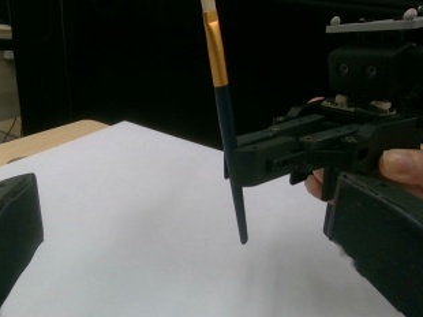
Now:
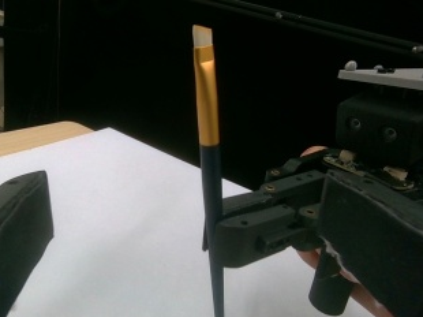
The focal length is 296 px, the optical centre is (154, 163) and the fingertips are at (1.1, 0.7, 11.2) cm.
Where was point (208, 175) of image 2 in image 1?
[222, 112]
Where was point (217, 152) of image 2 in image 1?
[227, 92]
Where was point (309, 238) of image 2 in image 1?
[309, 159]
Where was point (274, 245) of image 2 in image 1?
[281, 164]
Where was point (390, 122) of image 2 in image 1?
[370, 61]
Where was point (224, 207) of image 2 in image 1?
[238, 141]
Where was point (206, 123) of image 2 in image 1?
[216, 68]
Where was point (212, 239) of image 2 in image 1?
[231, 167]
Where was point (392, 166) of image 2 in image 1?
[377, 99]
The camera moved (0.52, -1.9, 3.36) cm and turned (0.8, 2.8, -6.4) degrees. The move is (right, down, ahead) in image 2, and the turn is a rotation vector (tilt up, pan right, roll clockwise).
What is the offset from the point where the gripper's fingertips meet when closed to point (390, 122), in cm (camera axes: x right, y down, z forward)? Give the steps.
Same point in image 1: (370, 61)
Lens distortion: small
Without the rotation = (370, 61) rotated by (-0.8, -2.8, 6.4) degrees = (357, 92)
Disparity in x = 357 - 390 = -33 px
Pixels from centre = 357 - 154 = 203 px
Depth = (focal length * move right - pixels from centre * move ahead) / disparity = (296 * 0.52 - 203 * 3.36) / (-33) = (153.92 - 682.08) / (-33) = -528.16 / (-33) = 16.0 cm
Right of the camera = (x - centre x) * depth / focal length = (390 - 154) * 16.0 / 296 = 12.8 cm
Down from the camera = (y - centre y) * depth / focal length = (122 - 163) * 16.0 / 296 = -2.2 cm
From the fingertips = (right, down, depth) - fingertips = (12.8, -2.2, 16.0) - (1.1, 0.7, 11.2) = (11.7, -2.9, 4.8) cm
Between the fingers? no
